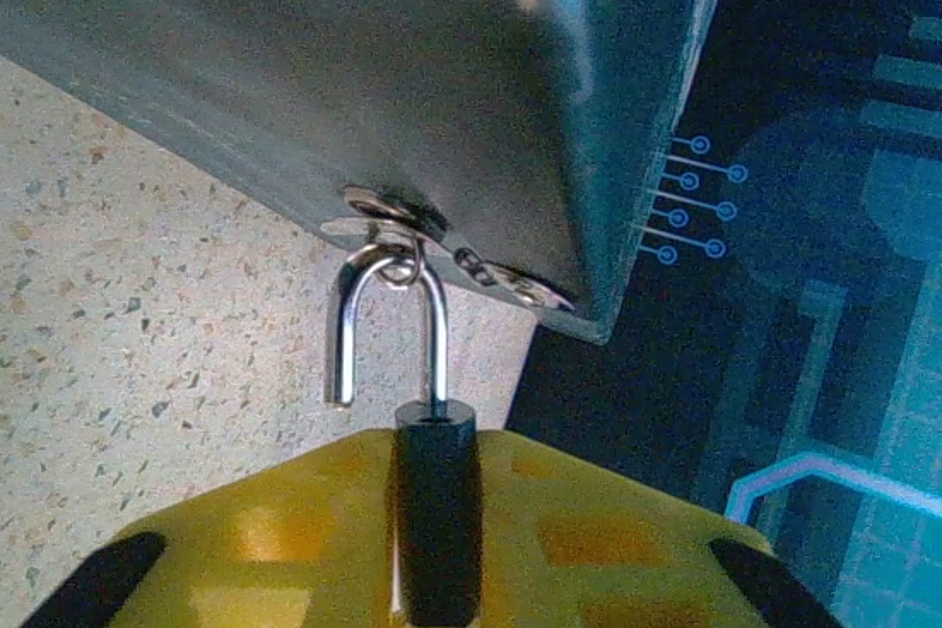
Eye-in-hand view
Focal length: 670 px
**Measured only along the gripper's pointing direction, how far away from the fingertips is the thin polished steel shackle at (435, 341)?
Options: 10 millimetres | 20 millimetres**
10 millimetres

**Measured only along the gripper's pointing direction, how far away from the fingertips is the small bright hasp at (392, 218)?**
16 millimetres.

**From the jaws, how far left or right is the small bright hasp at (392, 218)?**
Left by 6 millimetres.

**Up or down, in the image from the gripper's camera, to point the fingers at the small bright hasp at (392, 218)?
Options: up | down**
up

